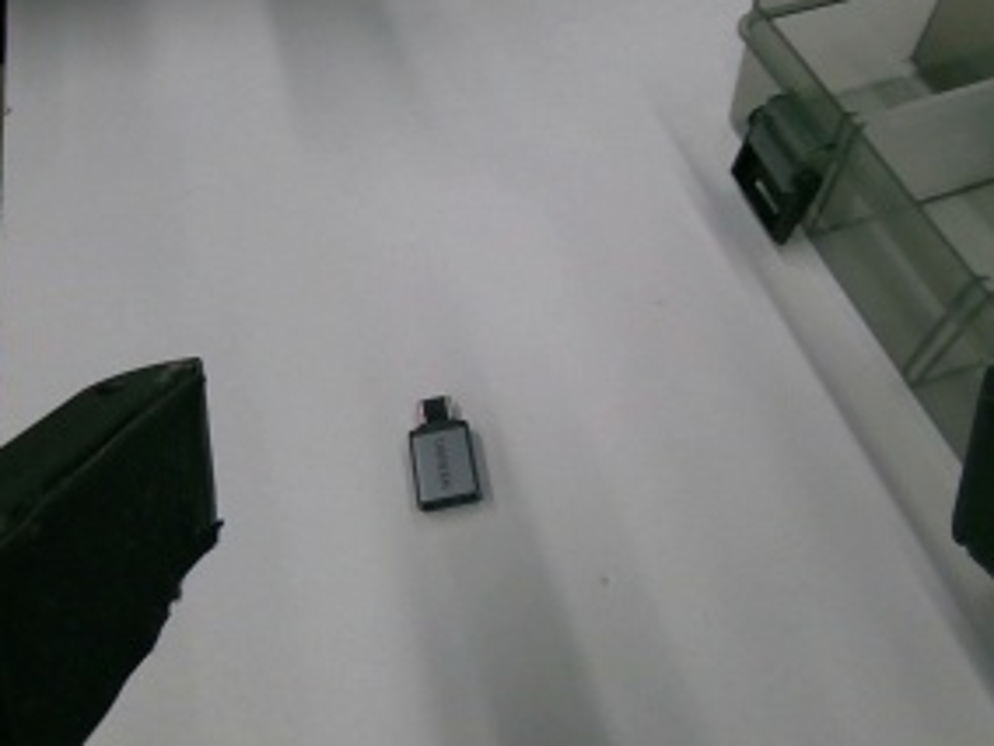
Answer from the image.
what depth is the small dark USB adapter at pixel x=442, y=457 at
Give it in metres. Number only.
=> 0.174
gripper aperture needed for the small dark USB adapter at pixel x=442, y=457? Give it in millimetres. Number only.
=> 14
